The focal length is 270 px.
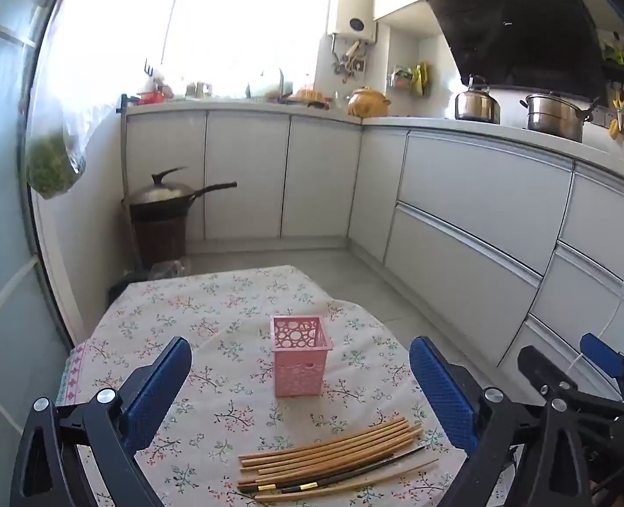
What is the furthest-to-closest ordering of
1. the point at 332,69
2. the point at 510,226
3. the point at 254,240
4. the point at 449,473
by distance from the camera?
the point at 332,69, the point at 254,240, the point at 510,226, the point at 449,473

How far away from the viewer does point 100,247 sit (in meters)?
0.763

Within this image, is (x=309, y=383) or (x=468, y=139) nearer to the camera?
(x=309, y=383)

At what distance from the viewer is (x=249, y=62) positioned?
149.3cm

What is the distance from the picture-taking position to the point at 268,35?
1.451m

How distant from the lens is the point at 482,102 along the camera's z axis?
0.865 metres

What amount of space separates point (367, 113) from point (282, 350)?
1.317 m

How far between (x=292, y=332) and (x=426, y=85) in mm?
1842

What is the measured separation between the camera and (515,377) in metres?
0.578

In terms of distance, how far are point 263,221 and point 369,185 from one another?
584 millimetres

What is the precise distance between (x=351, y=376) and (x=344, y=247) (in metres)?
1.260

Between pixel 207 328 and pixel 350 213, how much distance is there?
122.0 centimetres

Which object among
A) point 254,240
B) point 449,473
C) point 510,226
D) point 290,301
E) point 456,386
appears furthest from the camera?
point 254,240

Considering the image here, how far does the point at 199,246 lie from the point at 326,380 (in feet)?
3.729

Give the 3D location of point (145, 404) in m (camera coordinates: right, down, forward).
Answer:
(-0.055, 0.050, 0.067)

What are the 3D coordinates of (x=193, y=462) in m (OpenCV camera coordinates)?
(-0.143, 0.254, 0.232)

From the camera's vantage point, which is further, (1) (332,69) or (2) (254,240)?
(1) (332,69)

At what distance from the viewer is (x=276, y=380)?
342 mm

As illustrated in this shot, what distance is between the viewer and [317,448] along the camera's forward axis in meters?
0.278

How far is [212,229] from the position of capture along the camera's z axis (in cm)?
131.0

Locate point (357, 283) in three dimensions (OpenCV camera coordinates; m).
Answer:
(0.220, 0.140, 1.277)

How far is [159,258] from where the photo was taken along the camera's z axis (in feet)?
3.272
